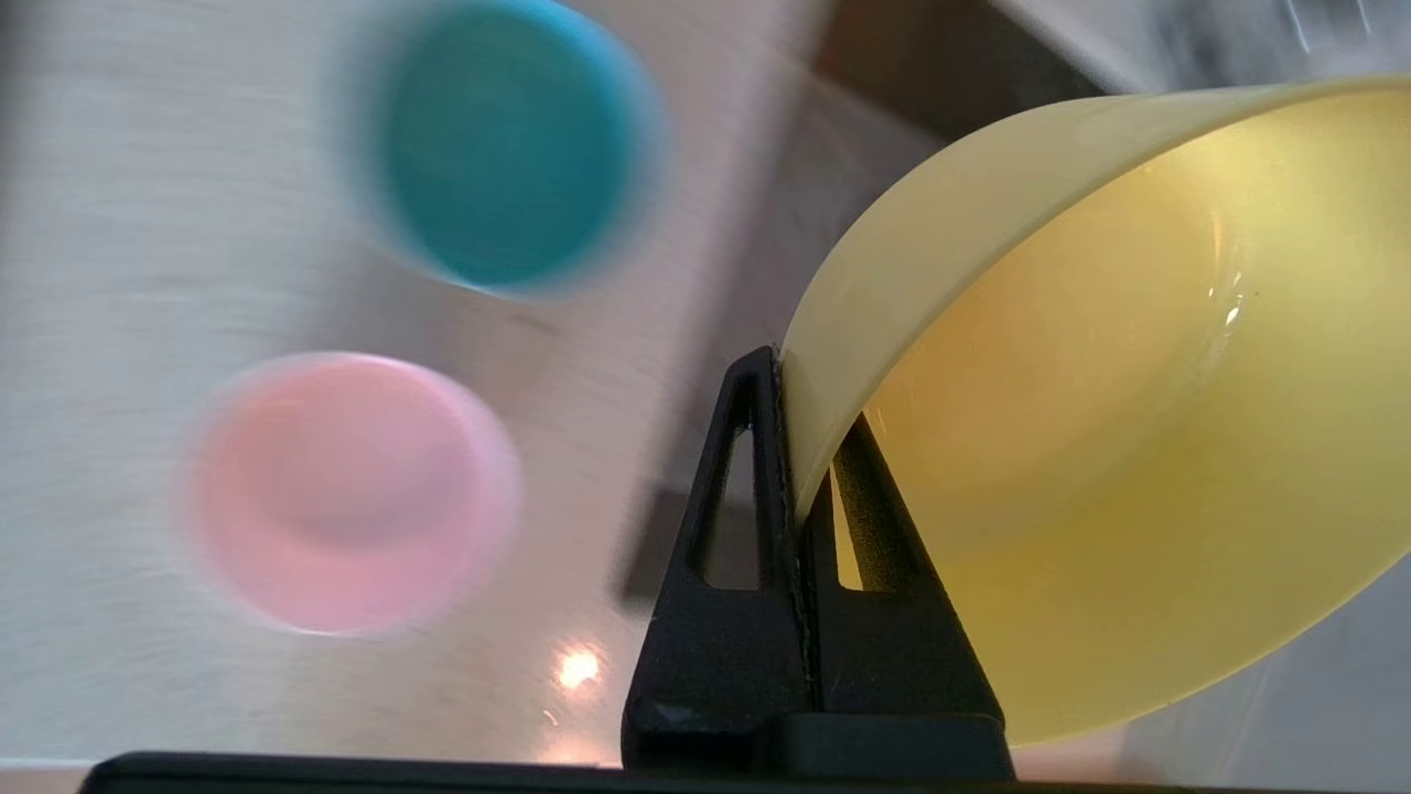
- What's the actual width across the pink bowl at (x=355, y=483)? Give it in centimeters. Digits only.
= 13.9
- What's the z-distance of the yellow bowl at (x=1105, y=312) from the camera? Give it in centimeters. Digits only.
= 15.3
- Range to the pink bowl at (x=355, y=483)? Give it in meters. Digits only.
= 0.322
